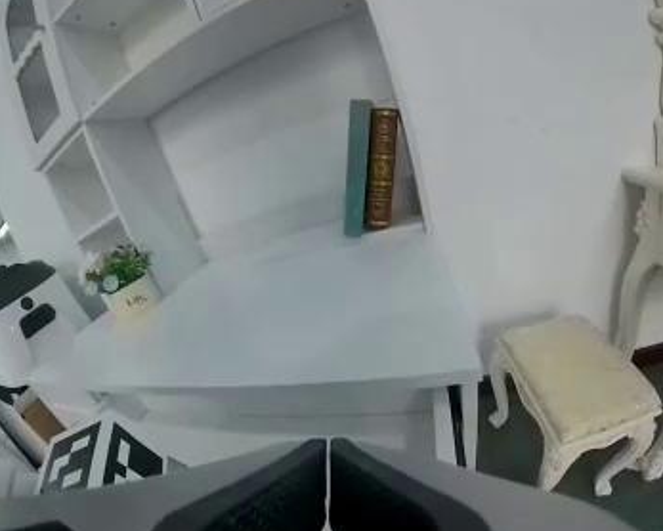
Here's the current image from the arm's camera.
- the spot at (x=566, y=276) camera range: 729 millimeters
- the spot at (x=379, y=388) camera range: 233 millimeters
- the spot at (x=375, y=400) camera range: 326 millimeters
